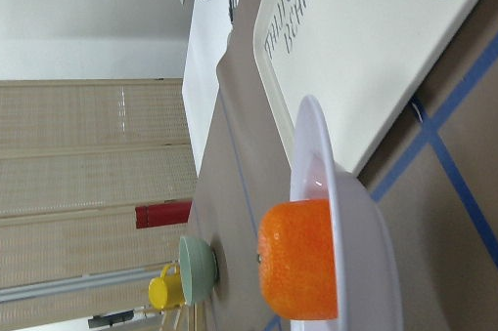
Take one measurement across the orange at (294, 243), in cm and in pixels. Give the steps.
Physical size: about 5.6 cm
Edges: (291, 202), (300, 319)
Size in pixels = sqrt((300 - 291)^2 + (319 - 202)^2) = 117 px
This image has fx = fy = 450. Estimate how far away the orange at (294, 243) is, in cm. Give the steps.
Depth = focal length * physical size / size in pixels = 450 * 5.6 / 117 = 21.5 cm
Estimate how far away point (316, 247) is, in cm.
21.0
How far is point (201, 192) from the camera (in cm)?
99.8
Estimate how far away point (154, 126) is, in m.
2.31
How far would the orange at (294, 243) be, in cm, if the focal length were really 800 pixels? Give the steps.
Depth = focal length * physical size / size in pixels = 800 * 5.6 / 117 = 38.3 cm
